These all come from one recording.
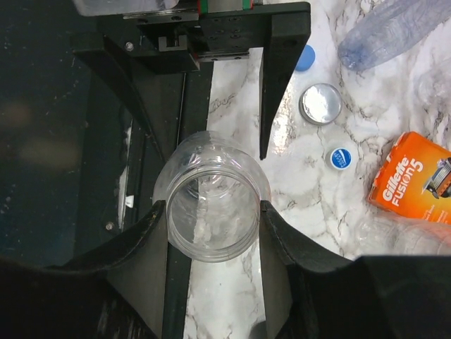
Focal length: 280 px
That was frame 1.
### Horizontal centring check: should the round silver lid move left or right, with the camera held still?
left

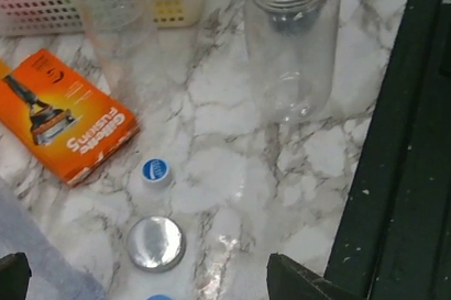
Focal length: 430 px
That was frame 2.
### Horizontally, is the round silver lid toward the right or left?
left

